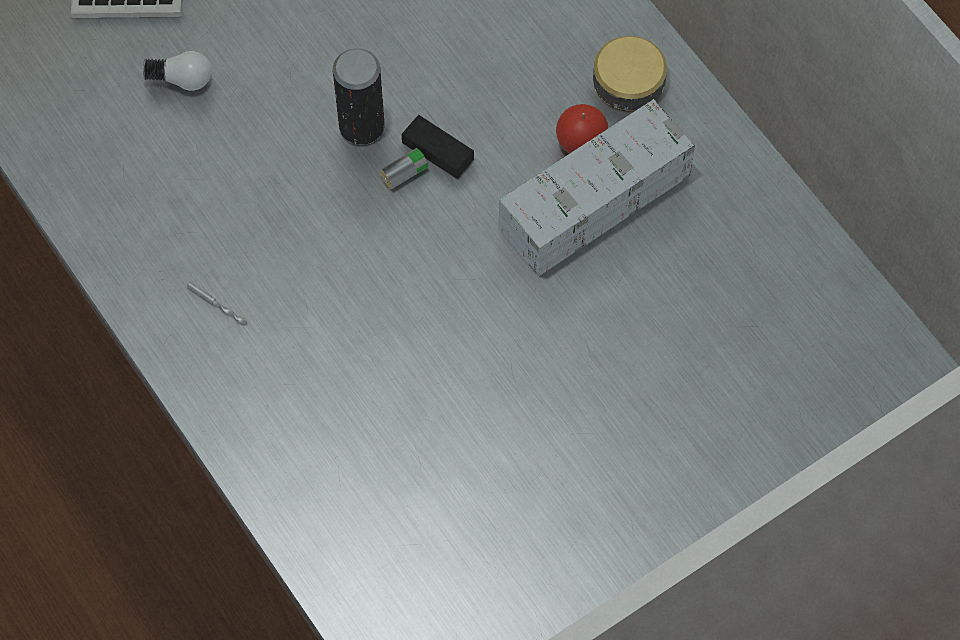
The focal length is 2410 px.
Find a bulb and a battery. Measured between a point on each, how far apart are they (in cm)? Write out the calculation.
Bulb: at (180, 70), depth ≈ 278.7 cm
Battery: at (404, 168), depth ≈ 275.0 cm
Gap in the image plane ≈ 28.5 cm
Depth gap = 278.7 - 275.0 = 3.7 cm
Total distance = √(gap in the image plane² + depth gap²) = √(28.5² + 3.7²) = 28.7 cm
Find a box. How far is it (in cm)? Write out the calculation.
Pixel: (595, 187)
Opposite edges: (511, 243), (681, 130)
Size in the image = √((681 - 511)² + (243 - 130)²) = 204 px
Real size ≈ 23.1 cm
Distance = focal length × real size / size in the image = 2410 × 23.1 / 204 = 272.9 cm
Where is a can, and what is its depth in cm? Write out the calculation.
Pixel: (629, 72)
Opposite edges: (630, 36), (630, 110)
Size in the image = 110 - 36 = 74 px
Real size ≈ 8.9 cm
Distance = focal length × real size / size in the image = 2410 × 8.9 / 74 = 289.9 cm
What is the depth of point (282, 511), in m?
2.60
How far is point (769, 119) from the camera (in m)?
3.21
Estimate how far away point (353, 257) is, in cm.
272.9
